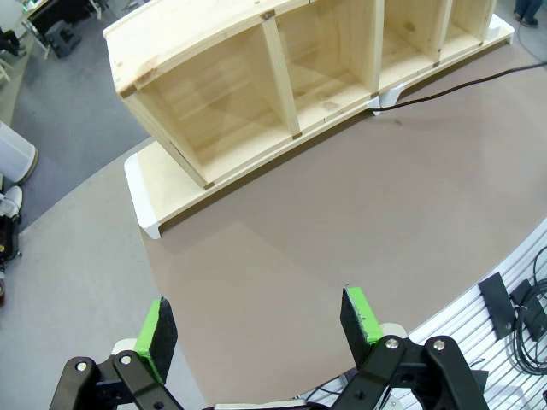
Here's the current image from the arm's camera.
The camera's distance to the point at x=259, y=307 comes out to 53.2 cm.
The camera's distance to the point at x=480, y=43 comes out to 57.7 cm.
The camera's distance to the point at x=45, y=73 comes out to 269.9 cm.
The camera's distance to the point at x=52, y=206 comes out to 184.5 cm.
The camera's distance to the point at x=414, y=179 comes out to 55.8 cm.
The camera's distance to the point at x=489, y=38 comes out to 58.9 cm.
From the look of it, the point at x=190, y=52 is 32.7 cm from the camera.
